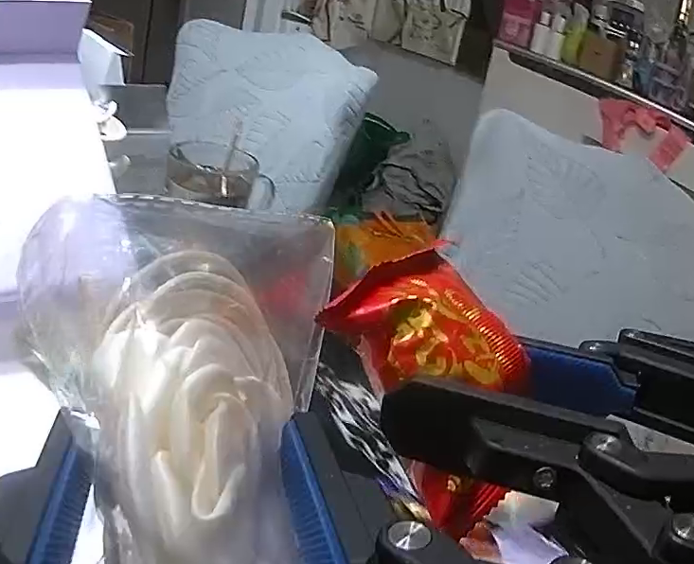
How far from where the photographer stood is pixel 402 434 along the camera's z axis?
0.121 meters

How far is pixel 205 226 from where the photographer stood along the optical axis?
127 millimetres

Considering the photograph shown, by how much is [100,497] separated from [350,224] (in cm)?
161.7

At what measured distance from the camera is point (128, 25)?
46.11 inches

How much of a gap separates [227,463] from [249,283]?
4.0cm

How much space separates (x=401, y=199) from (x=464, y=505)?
6.841 ft

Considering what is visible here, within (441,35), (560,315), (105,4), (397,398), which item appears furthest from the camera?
(105,4)

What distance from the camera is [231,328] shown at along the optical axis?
0.387 ft

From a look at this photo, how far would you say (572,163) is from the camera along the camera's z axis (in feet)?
2.360

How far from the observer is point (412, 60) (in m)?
2.365

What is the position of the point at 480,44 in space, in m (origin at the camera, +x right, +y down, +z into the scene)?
(0.690, -1.095, 2.572)

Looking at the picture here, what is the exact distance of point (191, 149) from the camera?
550 mm

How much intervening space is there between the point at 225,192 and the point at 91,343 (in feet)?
1.393

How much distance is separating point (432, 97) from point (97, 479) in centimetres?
239.8

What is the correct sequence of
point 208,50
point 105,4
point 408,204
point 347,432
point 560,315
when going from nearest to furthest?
point 347,432, point 560,315, point 208,50, point 408,204, point 105,4

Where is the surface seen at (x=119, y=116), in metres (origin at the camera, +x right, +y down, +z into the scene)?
(-0.224, -0.170, 0.540)

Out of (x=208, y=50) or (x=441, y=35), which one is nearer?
(x=208, y=50)

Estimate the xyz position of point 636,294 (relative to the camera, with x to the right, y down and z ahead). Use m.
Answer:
(0.356, 0.016, 0.642)

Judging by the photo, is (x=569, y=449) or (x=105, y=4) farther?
(x=105, y=4)

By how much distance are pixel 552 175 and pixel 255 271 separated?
2.207 feet

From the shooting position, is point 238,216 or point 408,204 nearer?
point 238,216

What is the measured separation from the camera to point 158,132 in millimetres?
571

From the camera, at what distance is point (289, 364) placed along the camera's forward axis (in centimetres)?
12.5
